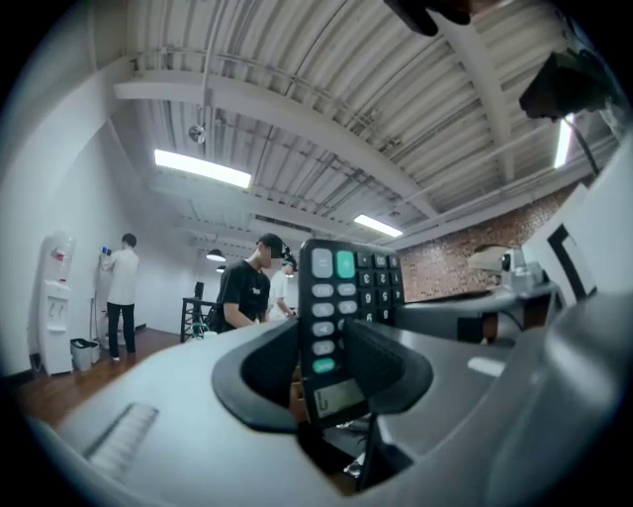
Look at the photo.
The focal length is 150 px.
### How far into the scene is the spot at x=399, y=167, counting from the camera? Use a full sentence.
The range from the camera to the spot at x=399, y=167 is 6.2 feet.

### What's the distance to the spot at x=451, y=198 from the camera position? Use a full sentence.
From the viewpoint of this photo, the spot at x=451, y=198 is 7.8 feet away.

### Which would the camera see as farther away: the spot at x=286, y=185 or the spot at x=256, y=277? Use a full sentence.
In this photo, of the spot at x=286, y=185 and the spot at x=256, y=277, the more distant one is the spot at x=286, y=185.

### Depth estimate for the spot at x=418, y=129, please. Use a full sentence.
The spot at x=418, y=129 appears at a camera distance of 4.3 feet.

### What distance is there between the spot at x=254, y=146 and the spot at x=399, y=167? Use a full sentence.
The straight-line distance between the spot at x=254, y=146 and the spot at x=399, y=167 is 6.8 feet.

### How far is it from the spot at x=286, y=185 over to the spot at x=256, y=277? Use a full sentence.
Going straight from the spot at x=286, y=185 to the spot at x=256, y=277 covers 6.5 feet.

